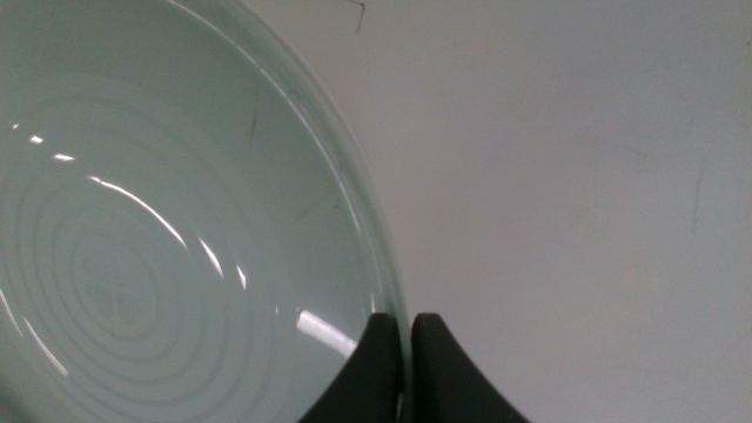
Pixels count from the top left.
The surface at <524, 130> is 0.0 centimeters above the table.
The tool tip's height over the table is 5.4 centimeters.
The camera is 16.1 centimeters above the table.
